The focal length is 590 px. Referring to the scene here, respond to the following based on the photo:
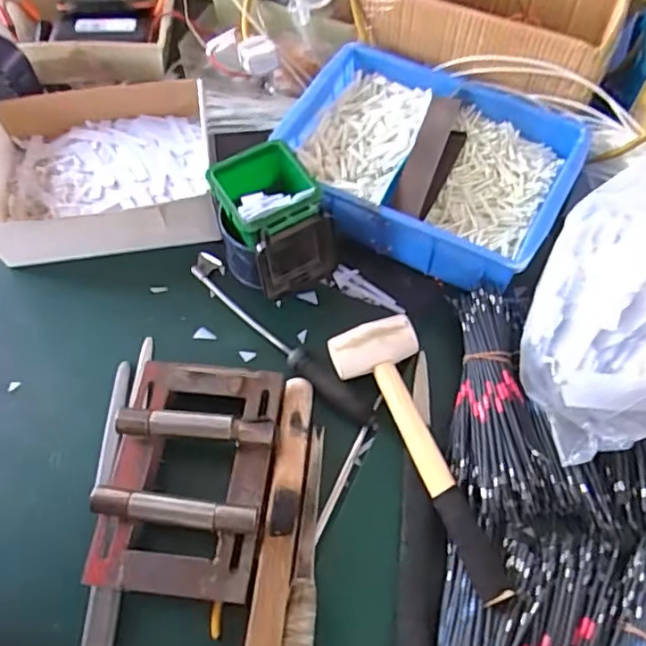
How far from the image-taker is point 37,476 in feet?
1.775

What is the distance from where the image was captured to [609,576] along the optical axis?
481 mm

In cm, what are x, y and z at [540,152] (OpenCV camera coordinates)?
(23.8, -18.7, 64.9)

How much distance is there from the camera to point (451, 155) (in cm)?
63.4

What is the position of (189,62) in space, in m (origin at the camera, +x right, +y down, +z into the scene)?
(-0.176, -0.344, 0.781)

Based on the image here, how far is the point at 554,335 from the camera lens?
483 millimetres

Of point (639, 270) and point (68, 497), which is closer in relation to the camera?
point (639, 270)

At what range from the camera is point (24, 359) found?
600 millimetres

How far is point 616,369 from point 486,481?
136 mm

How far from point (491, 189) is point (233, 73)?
37.1 centimetres

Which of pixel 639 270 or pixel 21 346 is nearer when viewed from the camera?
pixel 639 270

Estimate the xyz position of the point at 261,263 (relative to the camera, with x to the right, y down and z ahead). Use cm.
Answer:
(-6.1, -5.9, 58.7)

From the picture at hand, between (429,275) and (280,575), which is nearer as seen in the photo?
(280,575)

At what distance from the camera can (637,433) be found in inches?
18.83

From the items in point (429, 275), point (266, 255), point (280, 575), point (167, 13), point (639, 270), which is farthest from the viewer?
point (167, 13)

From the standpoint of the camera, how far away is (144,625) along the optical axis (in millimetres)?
479

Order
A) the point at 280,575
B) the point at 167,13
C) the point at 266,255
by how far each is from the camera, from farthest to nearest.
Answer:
the point at 167,13
the point at 266,255
the point at 280,575

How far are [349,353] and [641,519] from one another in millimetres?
288

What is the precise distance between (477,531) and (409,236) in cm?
28.2

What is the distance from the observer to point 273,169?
1.881 ft

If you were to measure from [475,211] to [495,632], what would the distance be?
1.277ft

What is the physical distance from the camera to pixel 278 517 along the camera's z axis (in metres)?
0.502

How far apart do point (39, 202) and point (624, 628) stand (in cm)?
68.5
